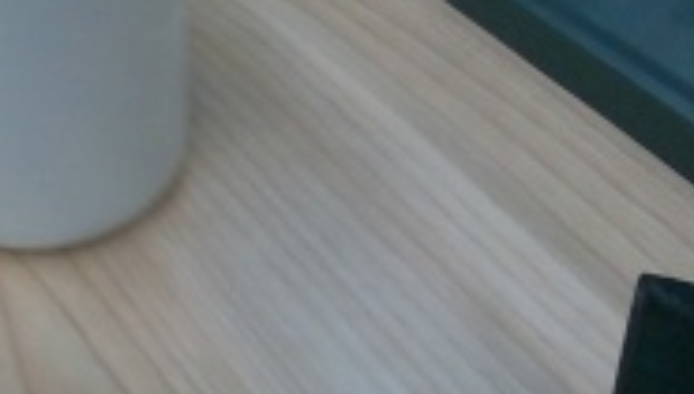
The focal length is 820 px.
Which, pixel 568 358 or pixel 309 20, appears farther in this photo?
pixel 309 20

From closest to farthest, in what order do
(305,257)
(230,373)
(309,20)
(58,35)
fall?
(58,35) → (230,373) → (305,257) → (309,20)

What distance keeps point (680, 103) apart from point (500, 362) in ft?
0.251

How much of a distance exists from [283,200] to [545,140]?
0.066m

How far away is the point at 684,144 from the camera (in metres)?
0.200

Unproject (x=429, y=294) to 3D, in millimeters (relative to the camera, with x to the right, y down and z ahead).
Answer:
(16, 21, 174)

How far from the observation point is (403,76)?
0.220 m

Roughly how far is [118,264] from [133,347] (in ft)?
0.071

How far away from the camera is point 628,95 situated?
207 millimetres

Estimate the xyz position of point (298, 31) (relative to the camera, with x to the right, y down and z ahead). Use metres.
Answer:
(-0.014, -0.045, 0.230)

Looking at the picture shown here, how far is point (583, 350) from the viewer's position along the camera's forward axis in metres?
0.168

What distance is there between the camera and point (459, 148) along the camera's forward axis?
0.204 m

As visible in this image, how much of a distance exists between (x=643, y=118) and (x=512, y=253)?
0.050 metres

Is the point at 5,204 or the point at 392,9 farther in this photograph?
the point at 392,9

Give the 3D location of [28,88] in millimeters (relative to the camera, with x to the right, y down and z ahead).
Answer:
(-55, -19, 137)

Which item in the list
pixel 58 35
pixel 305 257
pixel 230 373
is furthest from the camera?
pixel 305 257

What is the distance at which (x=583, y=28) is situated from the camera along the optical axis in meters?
0.216

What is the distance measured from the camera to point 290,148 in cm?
19.9

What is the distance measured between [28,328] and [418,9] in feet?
0.465

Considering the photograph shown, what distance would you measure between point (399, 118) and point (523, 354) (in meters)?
0.070

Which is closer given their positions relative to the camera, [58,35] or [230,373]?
[58,35]

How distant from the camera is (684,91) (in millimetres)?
201

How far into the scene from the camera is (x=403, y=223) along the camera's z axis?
0.186 metres
